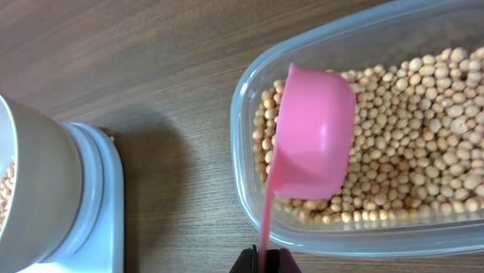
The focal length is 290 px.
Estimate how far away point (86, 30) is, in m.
0.367
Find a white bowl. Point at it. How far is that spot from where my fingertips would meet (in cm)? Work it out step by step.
Where the fingertips would meet: at (265, 262), depth: about 9.5 cm
White bowl: at (26, 136), depth: about 21.1 cm
Forward = object depth - fingertip depth = 21.1 - 9.5 = 11.6 cm
Right of the fingertips: about -17.8 cm
Down from the fingertips: about -5.1 cm
Straight-line distance = sqrt(forward^2 + right^2 + down^2) = sqrt(11.6^2 + (-17.8)^2 + (-5.1)^2) = 21.8 cm
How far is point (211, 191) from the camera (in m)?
0.252
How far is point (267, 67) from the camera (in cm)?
16.5
